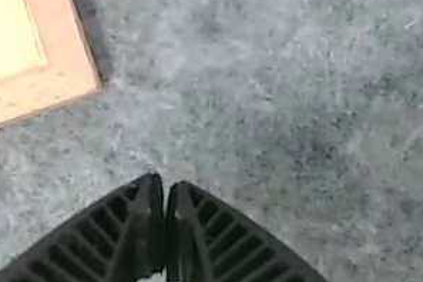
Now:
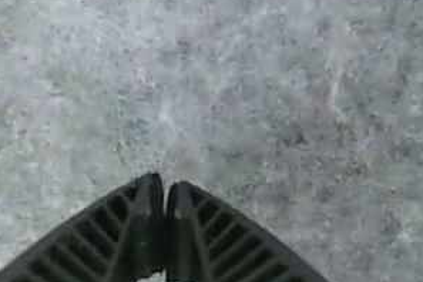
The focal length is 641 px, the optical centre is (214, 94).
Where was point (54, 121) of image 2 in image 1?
[245, 122]
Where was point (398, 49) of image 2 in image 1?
out of view
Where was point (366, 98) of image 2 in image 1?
out of view
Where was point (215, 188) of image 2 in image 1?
[382, 233]
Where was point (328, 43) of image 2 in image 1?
out of view
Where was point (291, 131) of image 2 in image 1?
out of view
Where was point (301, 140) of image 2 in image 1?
out of view
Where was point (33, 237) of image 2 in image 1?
hidden
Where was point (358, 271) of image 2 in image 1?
out of view
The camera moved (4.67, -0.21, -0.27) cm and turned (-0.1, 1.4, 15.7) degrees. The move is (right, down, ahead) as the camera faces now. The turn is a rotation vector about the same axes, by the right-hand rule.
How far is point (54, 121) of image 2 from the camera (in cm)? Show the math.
Match in image 1: (245, 122)
Lens distortion: small
With the camera's turn undone = (245, 122) rotated by (0.1, -1.4, -15.7) degrees = (236, 114)
Disparity in x = 236 - 54 = 182 px
Pixels from centre = 236 - 214 = 22 px
Depth = (focal length · move right - pixels from centre · move ahead) / disparity = (641 · 4.67 - 22 · (-0.27)) / 182 = (2993.47 - (-5.94)) / 182 = 2999.41 / 182 = 16.5 cm
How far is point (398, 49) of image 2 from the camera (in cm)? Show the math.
Match in image 1: out of view, so can't triangulate
Depth by eye ≈ 17.6 cm
